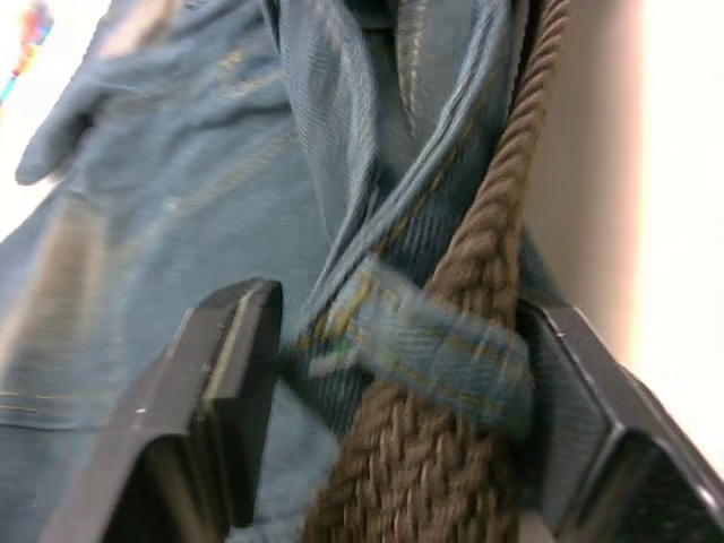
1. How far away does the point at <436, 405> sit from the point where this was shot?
approx. 6.4 cm
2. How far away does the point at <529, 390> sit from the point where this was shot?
approx. 6.7 cm
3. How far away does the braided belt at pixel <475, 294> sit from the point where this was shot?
approx. 6.7 cm
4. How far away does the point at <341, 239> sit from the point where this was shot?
approx. 9.1 cm
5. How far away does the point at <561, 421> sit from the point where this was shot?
approx. 6.4 cm
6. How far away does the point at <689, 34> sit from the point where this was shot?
approx. 12.1 cm
